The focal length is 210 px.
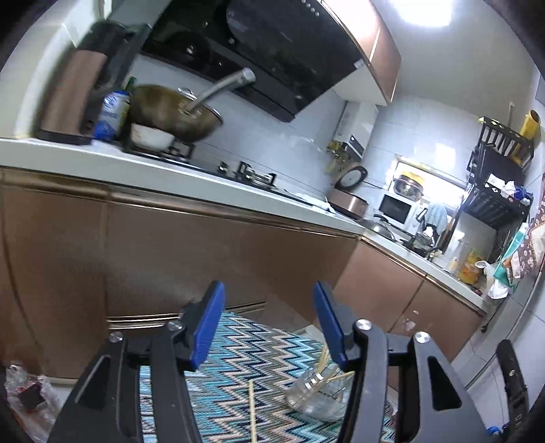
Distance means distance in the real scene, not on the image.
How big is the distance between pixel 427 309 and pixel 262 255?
36.64 inches

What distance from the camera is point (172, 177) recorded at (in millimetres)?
357

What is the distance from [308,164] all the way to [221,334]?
4.166ft

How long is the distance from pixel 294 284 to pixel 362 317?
561mm

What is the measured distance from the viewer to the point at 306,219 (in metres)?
0.689

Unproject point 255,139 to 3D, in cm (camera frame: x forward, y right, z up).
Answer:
(108.5, -8.1, 49.8)

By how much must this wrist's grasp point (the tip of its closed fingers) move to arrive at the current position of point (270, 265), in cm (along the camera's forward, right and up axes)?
(55.9, 0.2, -8.5)

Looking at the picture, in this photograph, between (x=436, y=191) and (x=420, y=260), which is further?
(x=436, y=191)

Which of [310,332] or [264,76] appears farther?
[310,332]

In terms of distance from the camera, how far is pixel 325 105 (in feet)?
4.219

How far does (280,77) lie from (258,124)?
1.037 ft

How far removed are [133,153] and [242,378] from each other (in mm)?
542

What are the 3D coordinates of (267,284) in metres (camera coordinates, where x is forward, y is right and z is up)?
(0.734, -0.008, -0.199)

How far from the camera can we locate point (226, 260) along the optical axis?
1.816ft

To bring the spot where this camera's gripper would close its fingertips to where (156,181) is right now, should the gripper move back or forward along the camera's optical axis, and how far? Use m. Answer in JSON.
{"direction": "forward", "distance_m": 0.210}

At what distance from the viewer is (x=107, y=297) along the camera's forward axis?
0.356 metres

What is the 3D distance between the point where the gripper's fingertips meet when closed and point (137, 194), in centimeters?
33.0

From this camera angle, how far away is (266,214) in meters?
0.569

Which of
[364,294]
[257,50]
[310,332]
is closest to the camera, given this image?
[257,50]

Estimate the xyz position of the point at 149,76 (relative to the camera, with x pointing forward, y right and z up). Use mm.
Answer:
(592, -505, 640)

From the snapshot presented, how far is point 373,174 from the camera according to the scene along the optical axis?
5.355ft

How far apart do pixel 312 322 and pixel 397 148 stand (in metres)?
1.581

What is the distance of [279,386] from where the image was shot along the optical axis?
374 mm

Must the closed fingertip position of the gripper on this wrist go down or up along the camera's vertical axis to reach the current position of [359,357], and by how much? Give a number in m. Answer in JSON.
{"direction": "down", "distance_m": 0.017}

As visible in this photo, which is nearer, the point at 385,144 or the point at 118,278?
the point at 118,278

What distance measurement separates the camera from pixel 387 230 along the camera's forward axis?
3.721 ft

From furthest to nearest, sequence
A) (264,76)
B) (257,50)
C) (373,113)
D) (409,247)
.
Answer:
(373,113) > (409,247) > (264,76) > (257,50)
